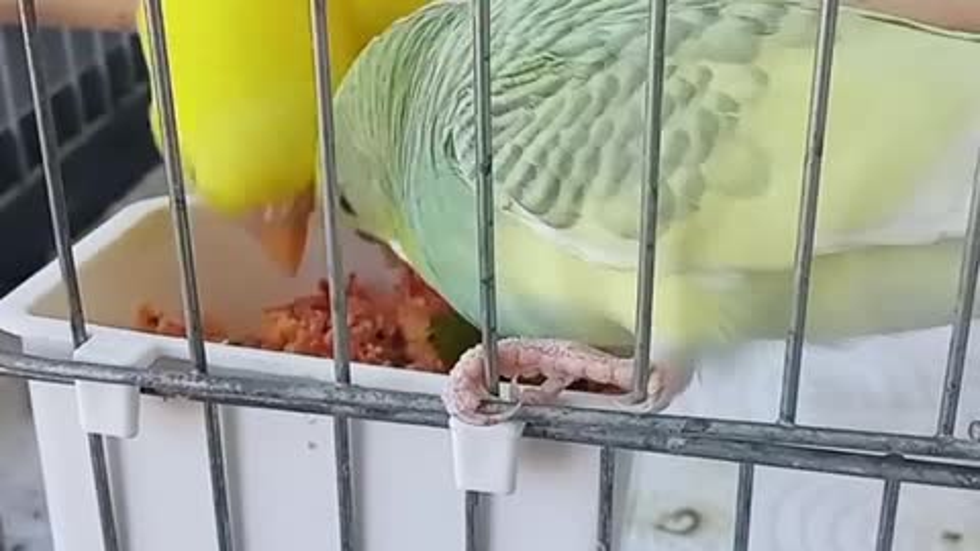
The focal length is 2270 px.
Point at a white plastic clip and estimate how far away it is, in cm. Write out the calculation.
Position in the image: (111, 396)
Opposite edges: (107, 435), (115, 339)
Span in pixels = sqrt((115 - 107)^2 + (435 - 339)^2) = 96 px
Real span ≈ 1.1 cm
Distance = focal length * real span / span in pixels = 2270 * 1.1 / 96 = 26.0 cm
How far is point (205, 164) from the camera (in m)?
0.290
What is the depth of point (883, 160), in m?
0.247
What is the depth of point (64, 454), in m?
0.277
